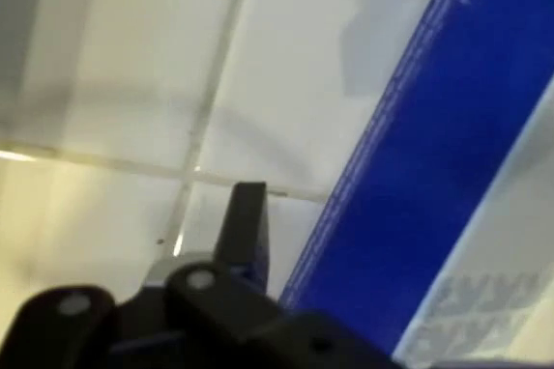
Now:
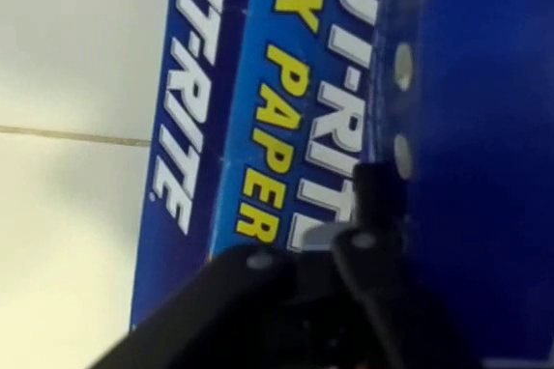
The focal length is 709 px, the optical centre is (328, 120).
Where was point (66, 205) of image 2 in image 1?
out of view
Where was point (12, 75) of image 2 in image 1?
out of view
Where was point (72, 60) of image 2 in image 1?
out of view
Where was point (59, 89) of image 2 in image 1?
out of view
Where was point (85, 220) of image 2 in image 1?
out of view
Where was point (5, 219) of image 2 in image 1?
out of view
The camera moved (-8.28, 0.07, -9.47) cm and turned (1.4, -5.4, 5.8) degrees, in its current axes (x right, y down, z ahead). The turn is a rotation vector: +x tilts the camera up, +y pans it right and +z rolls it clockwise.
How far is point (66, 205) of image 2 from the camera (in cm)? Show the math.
Same point in image 1: out of view, so can't triangulate
Estimated depth ≈ 26.1 cm
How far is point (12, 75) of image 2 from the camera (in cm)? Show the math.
Same point in image 1: out of view, so can't triangulate
Estimated depth ≈ 23.8 cm
